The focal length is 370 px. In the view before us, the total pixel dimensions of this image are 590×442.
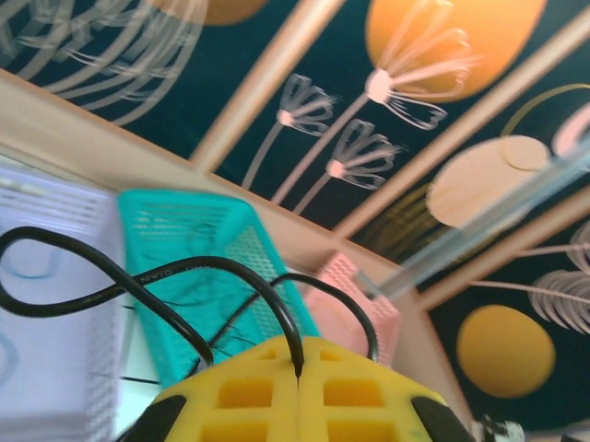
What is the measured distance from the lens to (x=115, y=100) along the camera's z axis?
21.68 inches

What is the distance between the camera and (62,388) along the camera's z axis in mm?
410

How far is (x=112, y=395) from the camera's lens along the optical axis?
1.221 ft

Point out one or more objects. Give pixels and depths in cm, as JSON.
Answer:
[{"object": "teal basket", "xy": [184, 230], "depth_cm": 64.9}]

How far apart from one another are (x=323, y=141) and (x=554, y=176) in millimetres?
501

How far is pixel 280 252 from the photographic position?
0.852 m

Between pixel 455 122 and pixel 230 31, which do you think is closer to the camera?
pixel 230 31

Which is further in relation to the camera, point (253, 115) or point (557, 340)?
point (557, 340)

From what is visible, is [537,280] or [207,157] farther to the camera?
[537,280]

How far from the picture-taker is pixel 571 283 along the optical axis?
67.9 cm

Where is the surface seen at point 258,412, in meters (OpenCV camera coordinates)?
(-0.006, 0.032, 0.060)

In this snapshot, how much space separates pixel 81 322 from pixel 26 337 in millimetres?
60

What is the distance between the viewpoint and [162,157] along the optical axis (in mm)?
630

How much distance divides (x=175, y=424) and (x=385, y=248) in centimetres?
87.0

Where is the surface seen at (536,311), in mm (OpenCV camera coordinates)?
(476, 174, 707)

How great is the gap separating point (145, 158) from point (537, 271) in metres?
0.786

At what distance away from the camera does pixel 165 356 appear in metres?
0.415

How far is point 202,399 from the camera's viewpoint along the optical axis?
0.064 m
